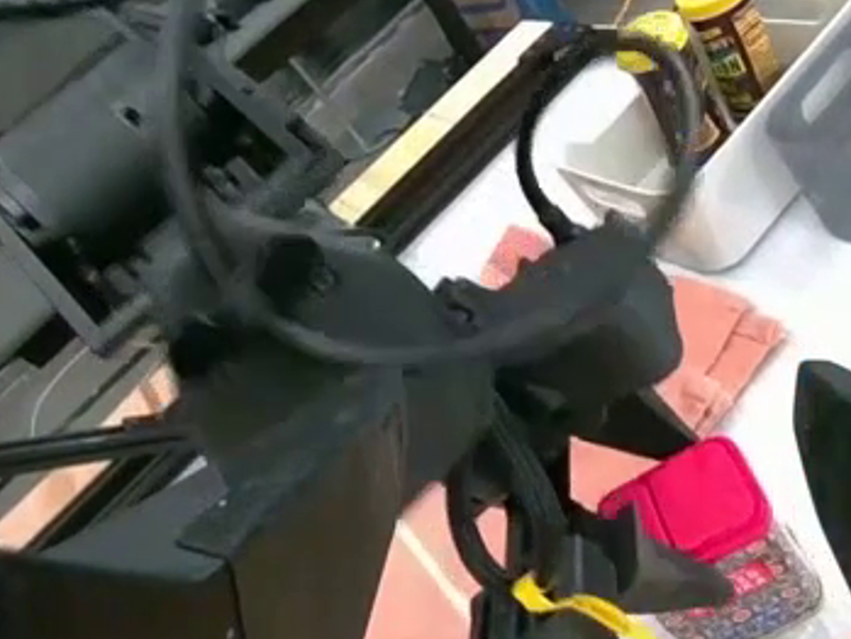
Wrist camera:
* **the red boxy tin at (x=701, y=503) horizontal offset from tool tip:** 2 in right.
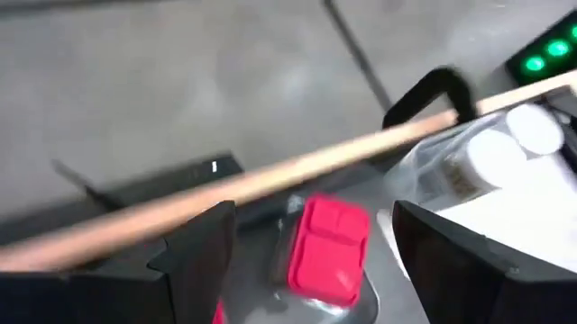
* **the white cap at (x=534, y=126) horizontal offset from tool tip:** 7 in right.
